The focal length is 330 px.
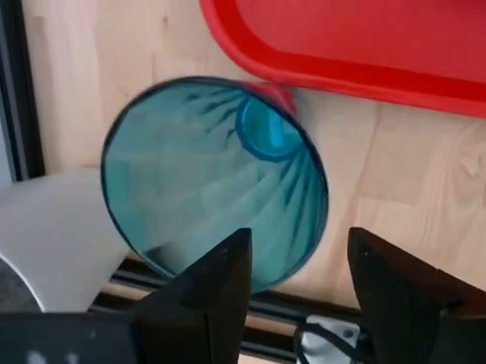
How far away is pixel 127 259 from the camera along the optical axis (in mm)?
323

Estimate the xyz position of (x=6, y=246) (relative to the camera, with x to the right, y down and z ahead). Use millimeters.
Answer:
(-127, 35, 189)

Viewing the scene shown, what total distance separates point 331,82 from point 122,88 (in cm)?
16.8

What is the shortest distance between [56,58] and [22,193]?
11.9 cm

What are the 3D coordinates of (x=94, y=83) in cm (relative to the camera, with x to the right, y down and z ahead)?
(-12.1, -8.1, 28.3)

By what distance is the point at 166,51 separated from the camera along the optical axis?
25.9 centimetres

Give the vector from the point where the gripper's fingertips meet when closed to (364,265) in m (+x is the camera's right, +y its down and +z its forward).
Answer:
(0.014, 0.004, -0.016)

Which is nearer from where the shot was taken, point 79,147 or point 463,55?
point 463,55

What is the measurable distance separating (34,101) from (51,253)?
159 millimetres

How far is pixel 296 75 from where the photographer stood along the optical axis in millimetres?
223

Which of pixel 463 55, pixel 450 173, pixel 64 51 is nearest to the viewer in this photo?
pixel 463 55

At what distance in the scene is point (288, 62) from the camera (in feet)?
0.75

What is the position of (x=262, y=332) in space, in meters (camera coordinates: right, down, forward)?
(0.019, 0.143, 0.308)

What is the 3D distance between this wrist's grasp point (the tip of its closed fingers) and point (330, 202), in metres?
0.17

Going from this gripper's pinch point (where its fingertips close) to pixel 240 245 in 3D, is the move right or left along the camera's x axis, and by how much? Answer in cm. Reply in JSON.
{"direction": "left", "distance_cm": 2.2}

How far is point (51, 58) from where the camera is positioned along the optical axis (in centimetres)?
28.4

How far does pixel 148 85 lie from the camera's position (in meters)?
0.27

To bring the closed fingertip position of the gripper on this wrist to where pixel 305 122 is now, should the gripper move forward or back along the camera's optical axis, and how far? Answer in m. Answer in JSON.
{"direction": "forward", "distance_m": 0.142}

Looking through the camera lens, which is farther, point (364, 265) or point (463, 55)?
point (463, 55)

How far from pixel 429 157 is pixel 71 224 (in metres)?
0.26

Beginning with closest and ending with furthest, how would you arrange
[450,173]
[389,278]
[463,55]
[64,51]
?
[389,278], [463,55], [450,173], [64,51]

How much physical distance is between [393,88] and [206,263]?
0.19 m

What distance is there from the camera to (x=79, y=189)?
0.27 m

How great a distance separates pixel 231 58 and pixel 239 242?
17.5 centimetres

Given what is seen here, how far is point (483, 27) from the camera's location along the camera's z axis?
0.20 meters

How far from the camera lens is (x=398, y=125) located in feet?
0.77

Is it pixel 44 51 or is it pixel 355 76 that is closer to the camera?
pixel 355 76
